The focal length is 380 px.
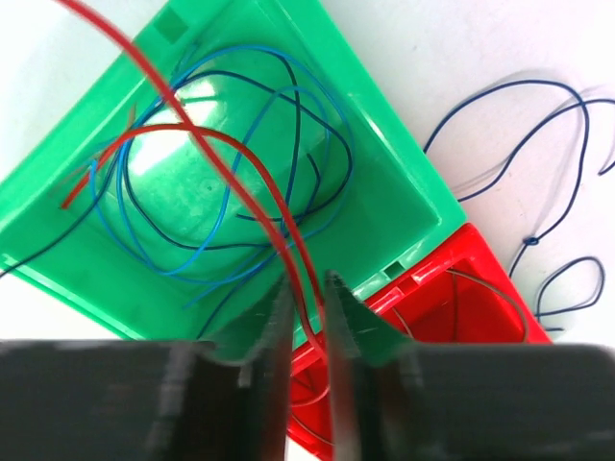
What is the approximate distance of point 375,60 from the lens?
0.607 feet

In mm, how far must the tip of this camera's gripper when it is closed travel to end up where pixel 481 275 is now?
73

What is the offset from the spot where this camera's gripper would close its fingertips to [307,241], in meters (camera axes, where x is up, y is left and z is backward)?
(0.009, 0.000, -0.058)

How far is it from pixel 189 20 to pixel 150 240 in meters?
0.137

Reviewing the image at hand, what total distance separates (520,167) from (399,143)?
13.7cm

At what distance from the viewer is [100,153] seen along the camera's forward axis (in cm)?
17.8

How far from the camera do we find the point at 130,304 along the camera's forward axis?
19.2cm

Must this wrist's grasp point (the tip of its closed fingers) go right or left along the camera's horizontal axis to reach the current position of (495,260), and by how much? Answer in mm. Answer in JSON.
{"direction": "right", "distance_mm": 77}

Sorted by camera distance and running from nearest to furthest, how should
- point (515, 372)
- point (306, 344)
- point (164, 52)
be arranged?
point (515, 372)
point (164, 52)
point (306, 344)

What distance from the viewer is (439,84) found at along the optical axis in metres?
0.195

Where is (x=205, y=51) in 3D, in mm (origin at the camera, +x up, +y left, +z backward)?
(80, 48, -170)

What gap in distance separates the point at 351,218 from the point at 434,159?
0.065m

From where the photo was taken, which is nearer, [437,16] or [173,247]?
[437,16]

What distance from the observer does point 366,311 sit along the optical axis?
0.097 meters

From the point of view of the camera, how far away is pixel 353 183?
208 millimetres

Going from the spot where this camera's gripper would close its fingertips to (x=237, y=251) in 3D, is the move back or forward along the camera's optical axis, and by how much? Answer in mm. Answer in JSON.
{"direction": "forward", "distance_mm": 71}

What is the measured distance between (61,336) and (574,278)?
0.357 m

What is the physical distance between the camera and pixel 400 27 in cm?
17.9

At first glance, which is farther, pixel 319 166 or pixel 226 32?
pixel 319 166

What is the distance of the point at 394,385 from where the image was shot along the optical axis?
35 mm

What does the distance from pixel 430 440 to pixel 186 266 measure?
0.686 feet

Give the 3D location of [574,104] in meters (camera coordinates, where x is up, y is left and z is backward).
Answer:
(0.069, -0.149, -0.209)

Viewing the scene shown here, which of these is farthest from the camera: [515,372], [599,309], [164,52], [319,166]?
[599,309]

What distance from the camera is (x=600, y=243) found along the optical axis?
26.1 cm

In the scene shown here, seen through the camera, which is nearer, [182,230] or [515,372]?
[515,372]

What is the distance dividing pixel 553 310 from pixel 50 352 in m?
0.334

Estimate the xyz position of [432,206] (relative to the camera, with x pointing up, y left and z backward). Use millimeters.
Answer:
(7, -46, -139)
